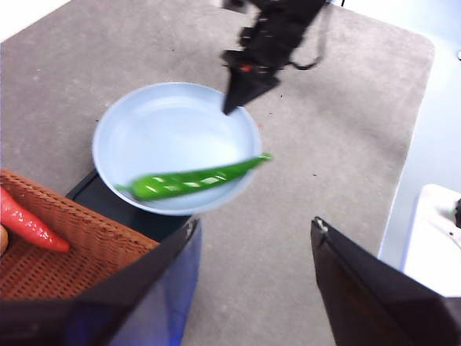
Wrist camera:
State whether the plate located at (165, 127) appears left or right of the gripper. Looks like left.
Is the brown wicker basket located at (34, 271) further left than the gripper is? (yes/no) Yes.
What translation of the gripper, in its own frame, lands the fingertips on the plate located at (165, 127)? Using the gripper's own axes, the move from the fingertips to the plate located at (165, 127) is 4.9 inches to the left, 2.3 inches down and 13.7 inches forward.
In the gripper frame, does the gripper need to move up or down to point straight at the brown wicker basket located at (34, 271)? Go down.
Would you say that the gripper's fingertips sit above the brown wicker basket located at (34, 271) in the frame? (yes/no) Yes.
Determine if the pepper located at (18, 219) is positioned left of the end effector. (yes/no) Yes.
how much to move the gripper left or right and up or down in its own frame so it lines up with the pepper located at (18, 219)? Shift 11.2 inches to the left and 5.8 inches down.
